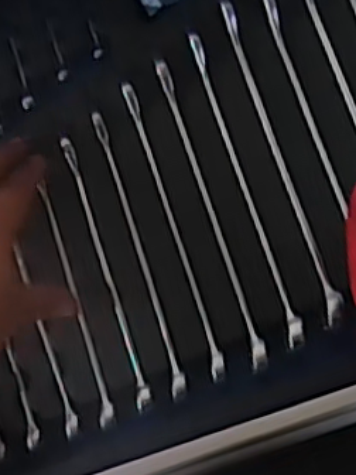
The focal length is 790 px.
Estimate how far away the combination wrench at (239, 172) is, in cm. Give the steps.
Edges: (194, 34), (298, 342)
Physical span across the line of sight ≈ 21.0 cm
Apparent span = √((298 - 194)² + (342 - 34)²) = 325 px
Depth = focal length · physical span / apparent span = 790 · 21.0 / 325 = 51.0 cm
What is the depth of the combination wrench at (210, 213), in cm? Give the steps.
Edges: (159, 59), (262, 365)
Physical span across the line of sight ≈ 20.6 cm
Apparent span = √((262 - 159)² + (365 - 59)²) = 323 px
Depth = focal length · physical span / apparent span = 790 · 20.6 / 323 = 50.4 cm
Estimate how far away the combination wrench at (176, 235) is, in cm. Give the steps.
Edges: (127, 83), (220, 376)
Physical span across the line of sight ≈ 19.6 cm
Apparent span = √((220 - 127)² + (376 - 83)²) = 307 px
Depth = focal length · physical span / apparent span = 790 · 19.6 / 307 = 50.4 cm
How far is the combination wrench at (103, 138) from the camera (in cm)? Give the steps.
Edges: (97, 113), (180, 396)
Physical span across the line of sight ≈ 18.7 cm
Apparent span = √((180 - 97)² + (396 - 113)²) = 295 px
Depth = focal length · physical span / apparent span = 790 · 18.7 / 295 = 50.1 cm
